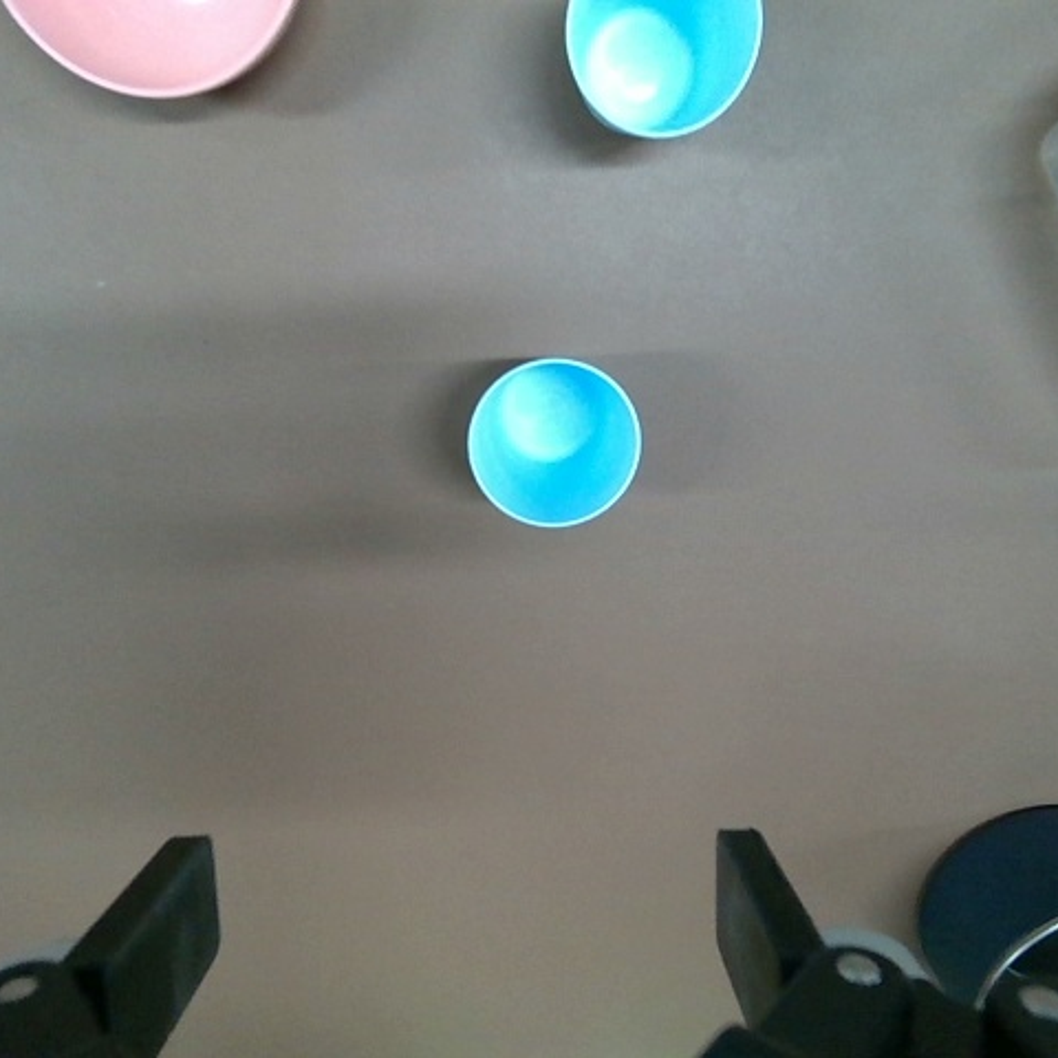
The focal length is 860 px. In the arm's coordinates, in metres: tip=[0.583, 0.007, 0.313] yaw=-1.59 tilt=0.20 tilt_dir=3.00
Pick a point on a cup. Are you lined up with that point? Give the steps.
Cup: pixel (556, 435)
Spot straight below the gripper: (511, 483)
Error right in the image ~ 0.024 m
Error up in the image ~ 0.018 m
Image right, in the arm's axes = (cos(yaw), sin(yaw)) = (cos(-1.59), sin(-1.59)) = (-0.019, -1.000)
Image up, in the arm's axes = (-sin(yaw), cos(yaw)) = (1.000, -0.019)
Move = error right * image right + error up * image up = 0.024 * (-0.019, -1.000) + 0.018 * (1.000, -0.019) = (0.018, -0.024) m
New position = tip + move = (0.583, 0.007) + (0.018, -0.024) = (0.601, -0.017) m
Distance to move = sqrt(0.018**2 + (-0.024)**2) = 0.030 m
Lined up (within 0.02 m)? 0.030 >= 0.02, so no
